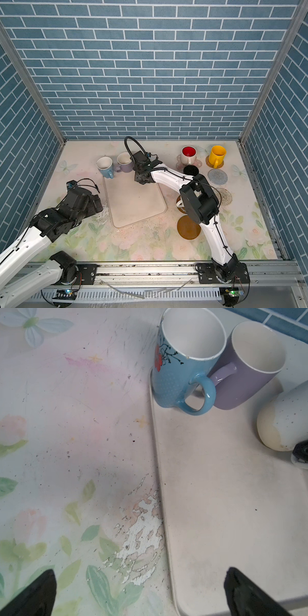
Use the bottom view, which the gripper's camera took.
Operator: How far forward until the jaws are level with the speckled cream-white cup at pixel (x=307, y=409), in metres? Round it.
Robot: Approx. 0.17 m
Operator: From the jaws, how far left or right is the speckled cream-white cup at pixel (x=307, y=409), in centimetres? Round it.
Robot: 22 cm to the right
